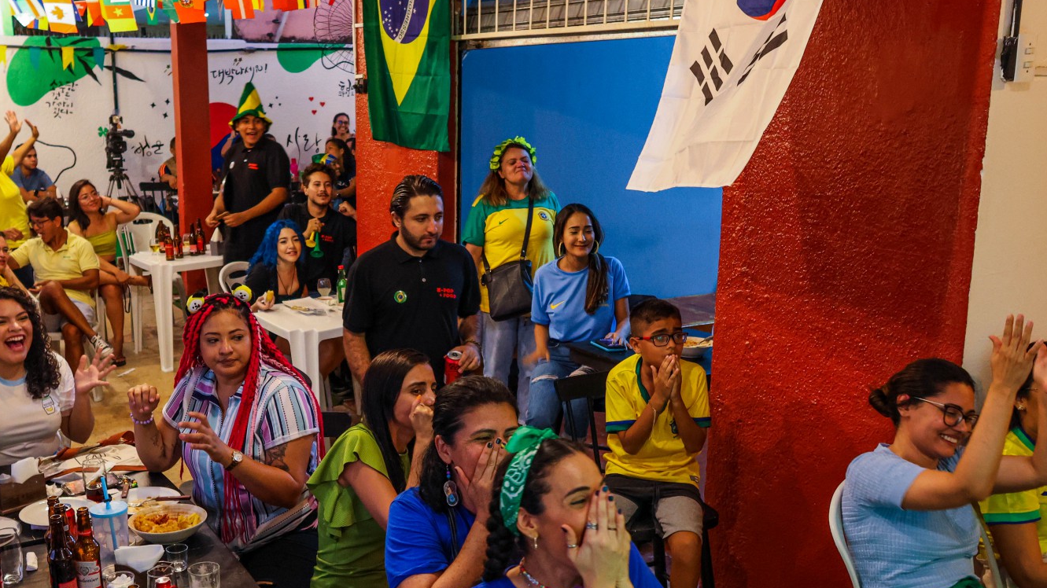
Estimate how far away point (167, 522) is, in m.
2.986
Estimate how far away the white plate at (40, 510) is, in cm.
319.5
